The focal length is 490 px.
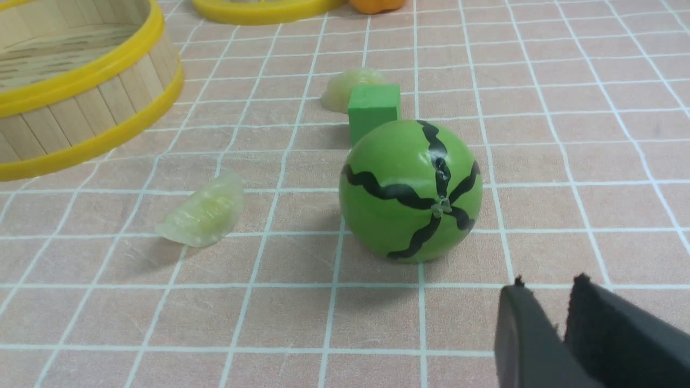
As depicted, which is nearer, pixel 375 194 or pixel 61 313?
pixel 375 194

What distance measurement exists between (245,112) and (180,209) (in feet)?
0.448

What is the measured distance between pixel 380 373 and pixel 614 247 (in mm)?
152

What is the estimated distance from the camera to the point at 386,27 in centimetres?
50.6

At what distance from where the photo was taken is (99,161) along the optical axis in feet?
1.285

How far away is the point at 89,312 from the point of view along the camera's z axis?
11.33 inches

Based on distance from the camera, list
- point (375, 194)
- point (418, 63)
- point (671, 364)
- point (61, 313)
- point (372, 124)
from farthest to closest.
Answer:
point (418, 63)
point (372, 124)
point (61, 313)
point (375, 194)
point (671, 364)

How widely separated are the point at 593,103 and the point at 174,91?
35.0 cm

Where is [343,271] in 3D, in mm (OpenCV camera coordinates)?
(-1, 42, 286)

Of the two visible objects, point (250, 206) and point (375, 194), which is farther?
point (250, 206)

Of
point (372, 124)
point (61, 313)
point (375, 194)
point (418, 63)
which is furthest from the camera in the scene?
point (418, 63)

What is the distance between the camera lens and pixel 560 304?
0.838 ft

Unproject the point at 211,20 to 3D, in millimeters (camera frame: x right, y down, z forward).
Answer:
(-154, -209, 566)

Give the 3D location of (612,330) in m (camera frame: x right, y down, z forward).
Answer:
(0.053, 0.026, 0.097)

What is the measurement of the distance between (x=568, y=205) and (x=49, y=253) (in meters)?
0.338

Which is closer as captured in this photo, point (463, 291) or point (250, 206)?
point (463, 291)

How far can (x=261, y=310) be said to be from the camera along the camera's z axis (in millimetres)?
274

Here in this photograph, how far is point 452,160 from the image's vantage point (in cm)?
23.8

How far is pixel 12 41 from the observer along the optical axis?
49.6cm

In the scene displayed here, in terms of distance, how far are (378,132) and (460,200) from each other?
5.4cm

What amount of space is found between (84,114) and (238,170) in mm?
125

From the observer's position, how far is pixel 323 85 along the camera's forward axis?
43.8cm

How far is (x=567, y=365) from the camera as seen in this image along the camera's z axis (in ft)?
0.294
